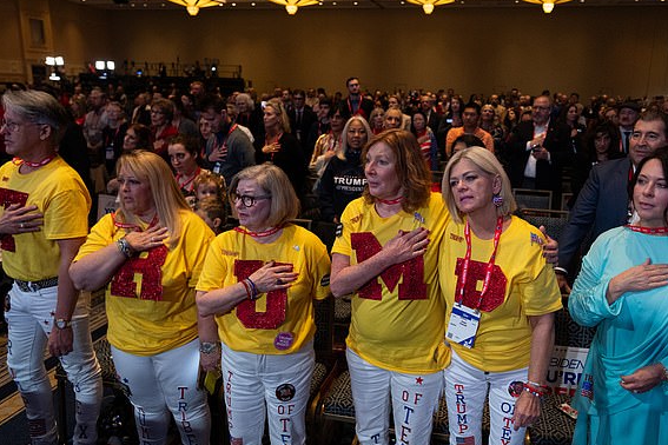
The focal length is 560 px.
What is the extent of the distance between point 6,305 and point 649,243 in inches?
103

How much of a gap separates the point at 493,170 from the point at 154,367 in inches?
58.3

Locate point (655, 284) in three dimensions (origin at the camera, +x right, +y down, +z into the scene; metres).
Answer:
(0.97, 0.19, 1.65)

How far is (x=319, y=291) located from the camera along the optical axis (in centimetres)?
212

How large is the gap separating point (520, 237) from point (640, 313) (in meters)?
0.43

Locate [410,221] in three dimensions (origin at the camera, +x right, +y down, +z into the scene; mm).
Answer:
(272, -2, 1976)

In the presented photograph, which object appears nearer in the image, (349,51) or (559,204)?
(559,204)

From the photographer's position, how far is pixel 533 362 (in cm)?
177

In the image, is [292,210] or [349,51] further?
[349,51]

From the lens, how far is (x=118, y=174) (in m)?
2.17

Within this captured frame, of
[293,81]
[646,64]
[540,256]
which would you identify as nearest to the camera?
[540,256]

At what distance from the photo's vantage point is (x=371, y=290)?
1.96 metres

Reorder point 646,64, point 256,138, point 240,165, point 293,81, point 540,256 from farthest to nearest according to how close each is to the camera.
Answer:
point 293,81 > point 646,64 > point 256,138 > point 240,165 > point 540,256

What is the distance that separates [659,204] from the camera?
1710 millimetres

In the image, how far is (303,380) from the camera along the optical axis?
6.82 feet

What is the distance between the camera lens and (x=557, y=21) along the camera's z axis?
1988cm

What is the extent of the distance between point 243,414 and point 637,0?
66.5 feet

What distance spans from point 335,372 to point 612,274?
57.3 inches

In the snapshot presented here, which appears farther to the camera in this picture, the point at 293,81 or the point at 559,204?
the point at 293,81

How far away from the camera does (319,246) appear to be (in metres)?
2.13

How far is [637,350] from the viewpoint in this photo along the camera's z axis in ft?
5.74

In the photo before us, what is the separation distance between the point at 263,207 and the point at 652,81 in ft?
70.3

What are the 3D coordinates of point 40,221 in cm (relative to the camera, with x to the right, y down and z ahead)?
(-121, 0, 233)
